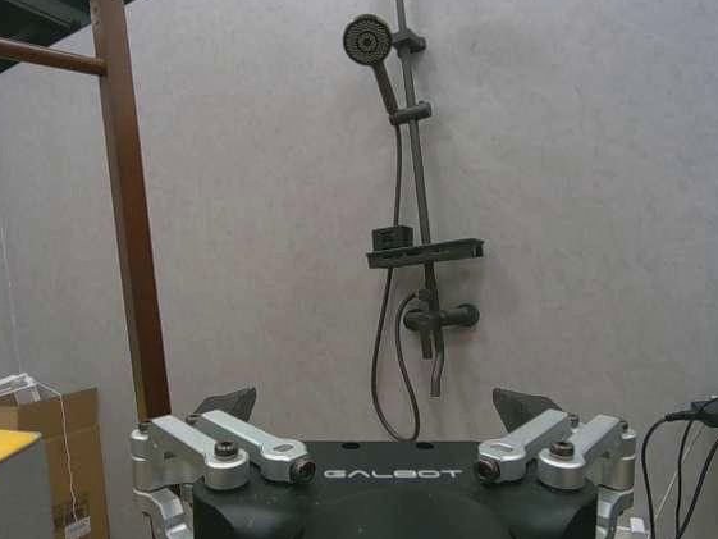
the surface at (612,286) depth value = 45.0 in.
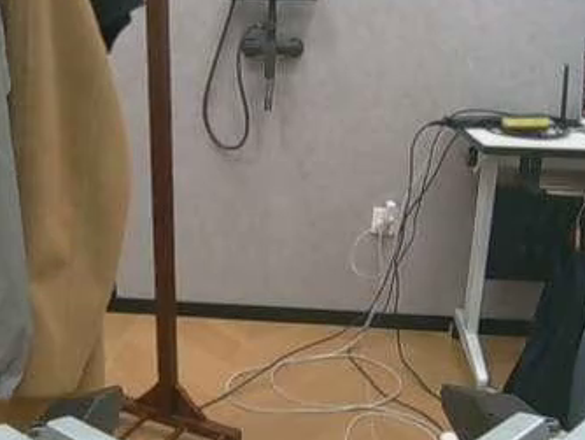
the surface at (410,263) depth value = 93.3 in.
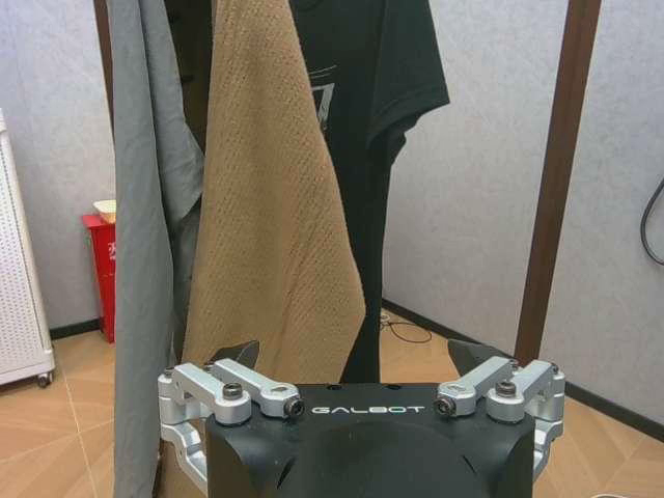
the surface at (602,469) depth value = 50.6 in.
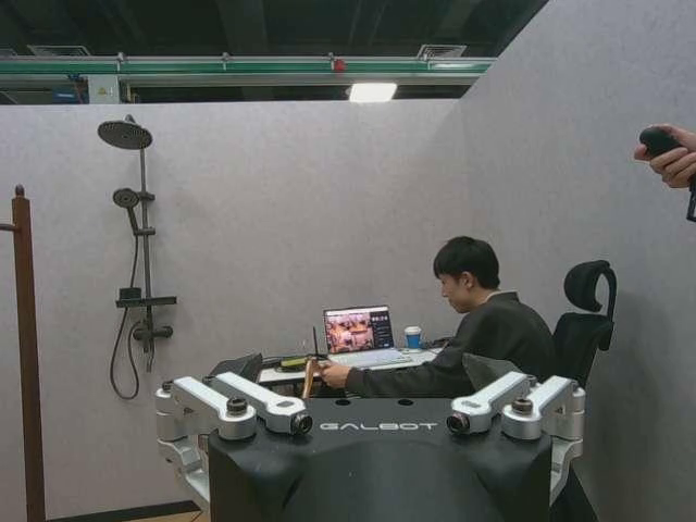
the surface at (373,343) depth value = 85.3 in.
